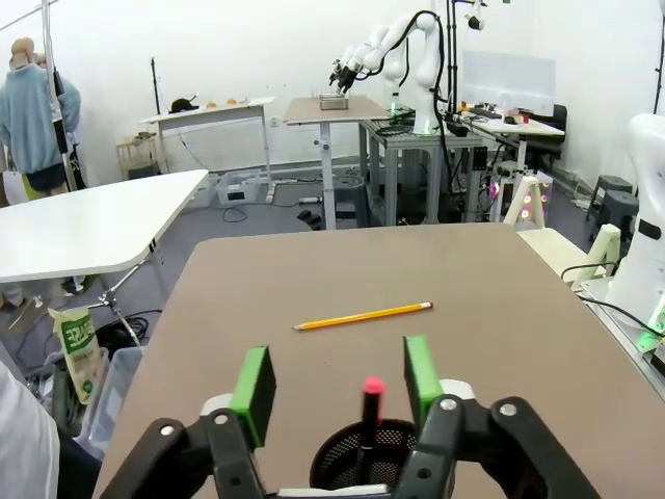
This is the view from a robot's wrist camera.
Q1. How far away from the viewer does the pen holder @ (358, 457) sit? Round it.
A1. 0.2 metres

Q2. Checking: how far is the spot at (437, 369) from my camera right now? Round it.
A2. 0.4 metres

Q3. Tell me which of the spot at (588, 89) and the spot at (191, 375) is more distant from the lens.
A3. the spot at (588, 89)

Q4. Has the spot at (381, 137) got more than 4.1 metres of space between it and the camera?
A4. no

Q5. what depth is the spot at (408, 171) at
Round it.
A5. 2.6 metres

